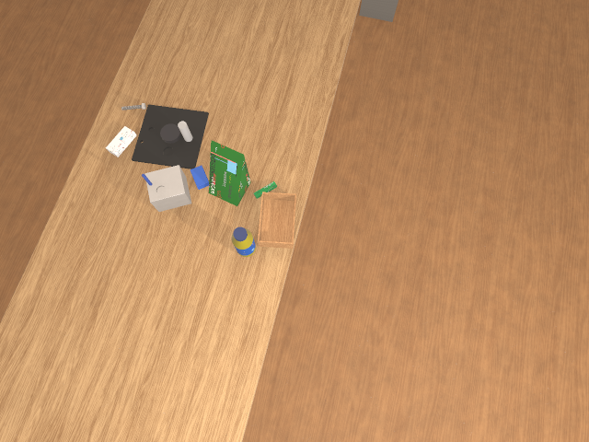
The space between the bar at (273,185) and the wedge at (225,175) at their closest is 23 mm.
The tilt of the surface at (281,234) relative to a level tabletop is 0°.
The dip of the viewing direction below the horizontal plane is 71°.
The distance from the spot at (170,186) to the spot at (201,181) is 86 mm.
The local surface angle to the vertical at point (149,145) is 90°.
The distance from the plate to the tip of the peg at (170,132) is 13 mm.
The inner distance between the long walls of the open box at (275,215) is 80 mm.
